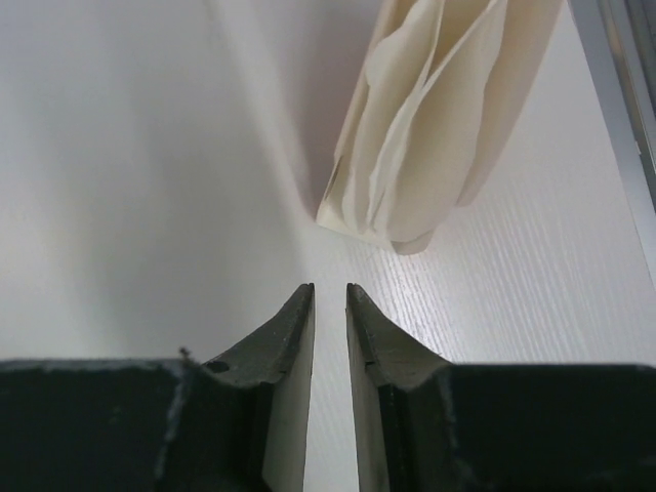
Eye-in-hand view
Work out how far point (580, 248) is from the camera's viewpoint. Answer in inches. 10.4
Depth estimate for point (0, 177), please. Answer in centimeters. 24.9
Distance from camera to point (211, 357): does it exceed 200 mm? yes
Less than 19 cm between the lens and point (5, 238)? no
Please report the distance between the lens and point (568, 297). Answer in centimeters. 26.6
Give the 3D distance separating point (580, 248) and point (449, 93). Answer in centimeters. 17.4
